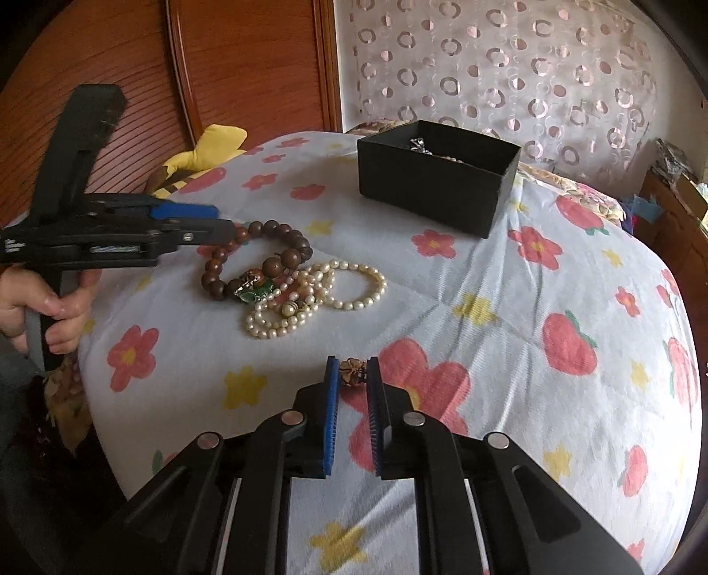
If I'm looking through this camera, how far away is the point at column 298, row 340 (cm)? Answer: 14.7
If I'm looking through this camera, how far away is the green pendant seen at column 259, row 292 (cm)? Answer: 16.0
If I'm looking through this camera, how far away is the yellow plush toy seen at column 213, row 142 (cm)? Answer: 52.3
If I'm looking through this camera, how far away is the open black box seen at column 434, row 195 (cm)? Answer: 19.7
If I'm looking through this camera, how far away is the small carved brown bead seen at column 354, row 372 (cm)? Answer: 12.8
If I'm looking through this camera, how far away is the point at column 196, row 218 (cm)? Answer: 15.4
